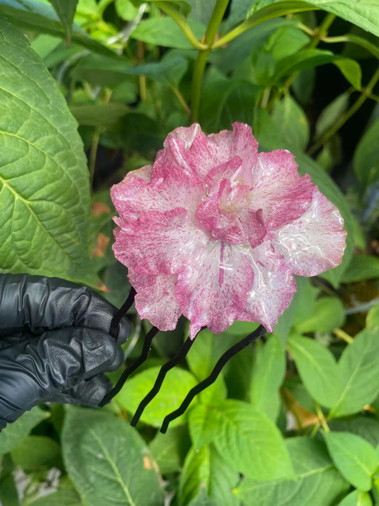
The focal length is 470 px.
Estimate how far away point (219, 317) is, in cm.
14.8
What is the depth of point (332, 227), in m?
0.155
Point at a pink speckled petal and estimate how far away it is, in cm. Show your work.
Location: (214, 286)
Opposite edges: (193, 338), (229, 244)
Size in the image = sqrt((229 - 193)^2 + (338 - 244)^2) = 101 px
Real size: about 3.2 cm
Distance from the camera = focal length * real size / size in the image = 470 * 3.2 / 101 = 14.9 cm
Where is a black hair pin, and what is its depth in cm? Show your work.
Location: (170, 365)
Opposite edges: (98, 403), (263, 333)
Size in the image = sqrt((263 - 98)^2 + (403 - 333)^2) = 179 px
Real size: about 6.4 cm
Distance from the camera = focal length * real size / size in the image = 470 * 6.4 / 179 = 16.8 cm
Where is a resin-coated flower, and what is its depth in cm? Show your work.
Location: (222, 230)
Opposite edges: (115, 236), (341, 224)
Size in the image = sqrt((341 - 115)^2 + (236 - 224)^2) = 226 px
Real size: about 7.2 cm
Distance from the camera = focal length * real size / size in the image = 470 * 7.2 / 226 = 15.0 cm
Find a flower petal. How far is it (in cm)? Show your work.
Location: (211, 151)
Opposite edges: (160, 152), (257, 151)
Size in the image = sqrt((257 - 160)^2 + (152 - 151)^2) = 97 px
Real size: about 3.1 cm
Distance from the camera = focal length * real size / size in the image = 470 * 3.1 / 97 = 15.0 cm
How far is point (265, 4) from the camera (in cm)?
17.2
